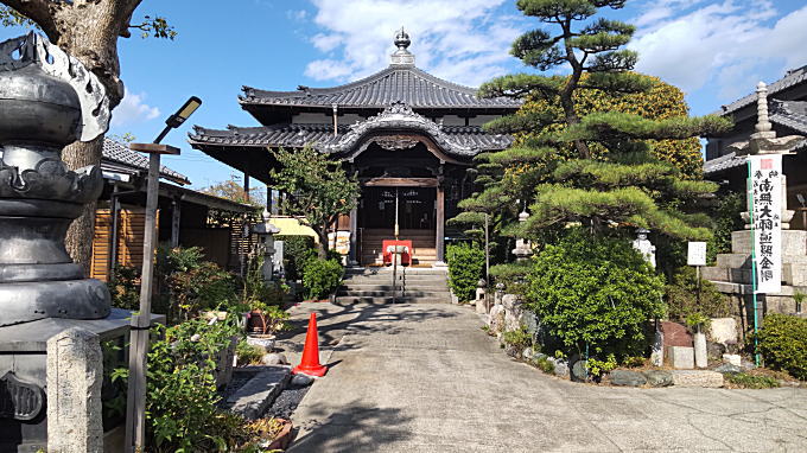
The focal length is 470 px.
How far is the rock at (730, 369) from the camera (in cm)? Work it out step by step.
Edge pixels: (715, 368), (742, 369)
Actual size ≈ 39.8 cm
Size in pixels = sqrt((742 - 715)^2 + (369 - 368)^2) = 27 px
Depth = focal length * actual size / size in pixels = 470 * 39.8 / 27 = 692.8 cm
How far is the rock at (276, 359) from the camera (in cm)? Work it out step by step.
Edge pixels: (261, 359), (287, 359)
Actual size ≈ 38.1 cm
Size in pixels = 287 - 261 = 26 px
Depth = focal length * actual size / size in pixels = 470 * 38.1 / 26 = 688.7 cm
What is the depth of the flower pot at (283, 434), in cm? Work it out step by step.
Edge pixels: (289, 420), (271, 450)
Actual size ≈ 30.5 cm
Size in pixels = sqrt((289 - 271)^2 + (450 - 420)^2) = 35 px
Depth = focal length * actual size / size in pixels = 470 * 30.5 / 35 = 409.6 cm
